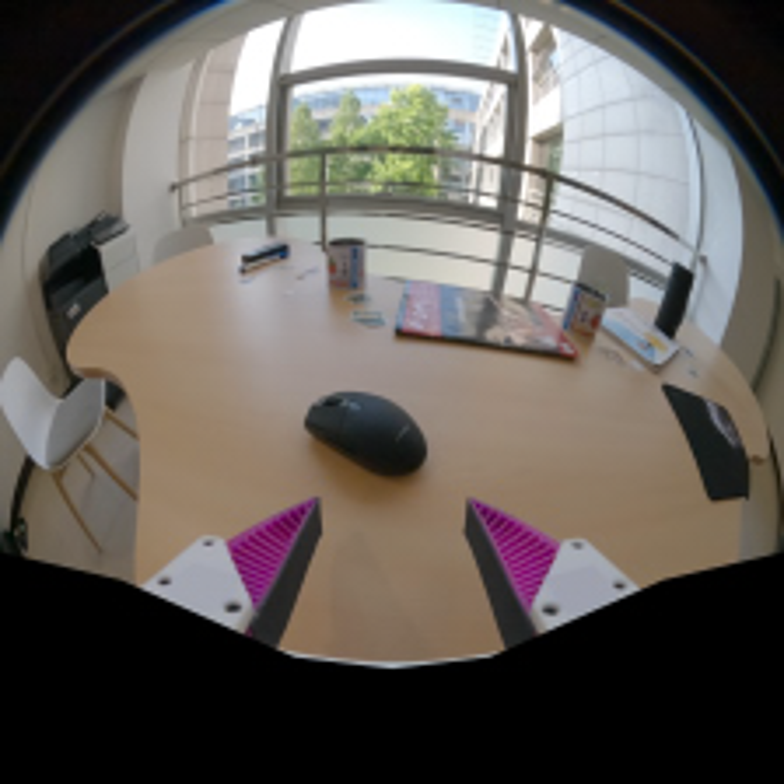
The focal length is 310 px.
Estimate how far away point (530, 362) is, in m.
0.383
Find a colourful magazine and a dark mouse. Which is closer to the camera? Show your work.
Colourful magazine: at (442, 313), depth ≈ 46.1 cm
Dark mouse: at (372, 432), depth ≈ 23.5 cm
Depths: 23.5 < 46.1
Answer: dark mouse
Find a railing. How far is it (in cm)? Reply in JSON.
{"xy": [323, 201], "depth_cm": 154.7}
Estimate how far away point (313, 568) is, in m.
0.179
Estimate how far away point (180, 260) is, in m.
0.796
